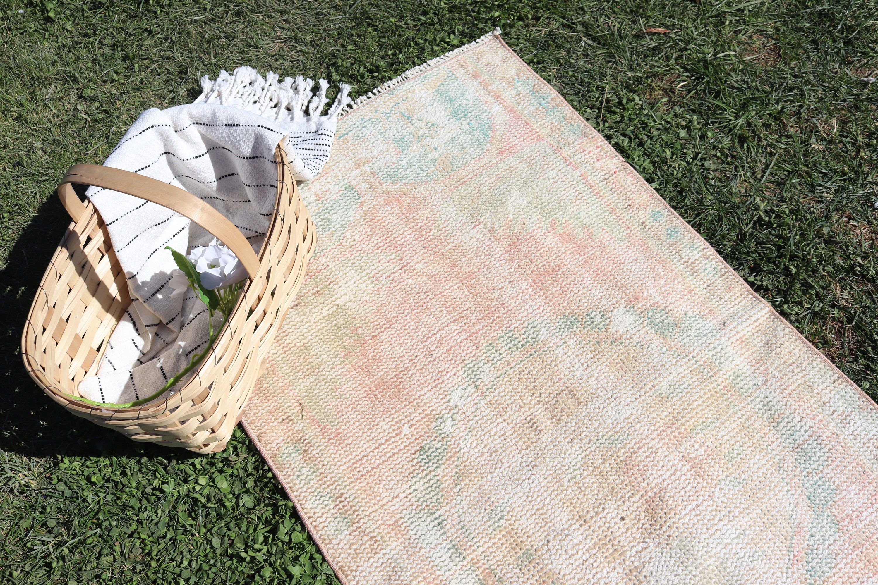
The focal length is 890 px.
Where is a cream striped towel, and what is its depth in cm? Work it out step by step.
Location: (221, 181)
Opposite edges: (92, 399), (271, 73)
Apparent span = √((271 − 92)² + (399 − 73)²) = 372 px
Physical span ≈ 59.1 cm
Depth = focal length × physical span / apparent span = 890 × 59.1 / 372 = 141.4 cm
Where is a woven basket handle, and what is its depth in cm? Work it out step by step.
Location: (161, 199)
Opposite edges: (67, 171), (258, 259)
Apparent span = √((258 − 67)² + (259 − 171)²) = 210 px
Physical span ≈ 27.5 cm
Depth = focal length × physical span / apparent span = 890 × 27.5 / 210 = 116.5 cm
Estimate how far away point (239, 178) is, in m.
1.442
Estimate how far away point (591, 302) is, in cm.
151.3
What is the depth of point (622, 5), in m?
1.840
